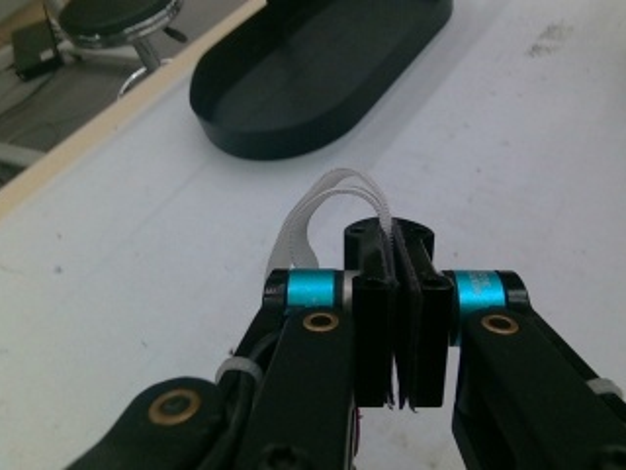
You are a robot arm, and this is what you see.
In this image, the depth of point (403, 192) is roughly 28 centimetres.
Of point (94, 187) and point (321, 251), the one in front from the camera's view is point (321, 251).
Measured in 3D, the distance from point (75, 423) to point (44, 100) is 188 centimetres.
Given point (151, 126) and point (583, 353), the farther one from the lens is point (151, 126).
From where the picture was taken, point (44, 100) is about 175 centimetres away.
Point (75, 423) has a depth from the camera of 24 centimetres.
